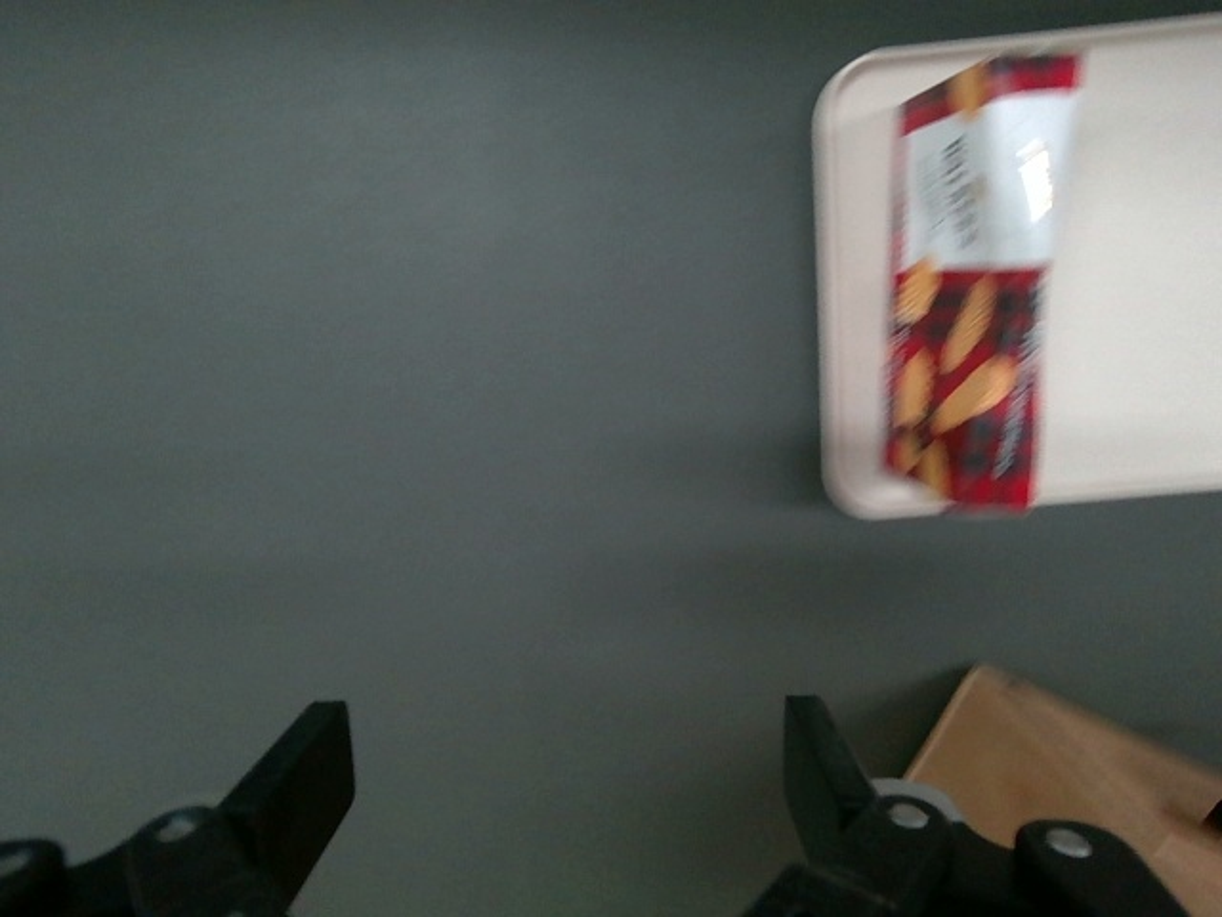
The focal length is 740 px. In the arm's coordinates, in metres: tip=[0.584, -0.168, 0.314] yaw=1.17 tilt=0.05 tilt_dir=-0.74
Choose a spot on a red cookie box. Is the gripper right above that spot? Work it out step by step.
Red cookie box: at (972, 287)
Where the gripper would land: (603, 446)
Offset right in the picture: about 0.187 m
Offset up in the picture: about 0.094 m
Picture right, in the arm's axes = (cos(yaw), sin(yaw)) = (cos(1.17), sin(1.17)) = (0.390, 0.921)
Picture up, in the arm's axes = (-sin(yaw), cos(yaw)) = (-0.921, 0.390)
Move = offset right * picture right + offset up * picture up = 0.187 * (0.390, 0.921) + 0.094 * (-0.921, 0.390) = (-0.014, 0.209) m
New position = tip + move = (0.584, -0.168) + (-0.014, 0.209) = (0.570, 0.041) m
Distance to move = sqrt((-0.014)^2 + 0.209^2) = 0.209 m
Lined up (within 0.02 m)? 0.209 >= 0.02, so no
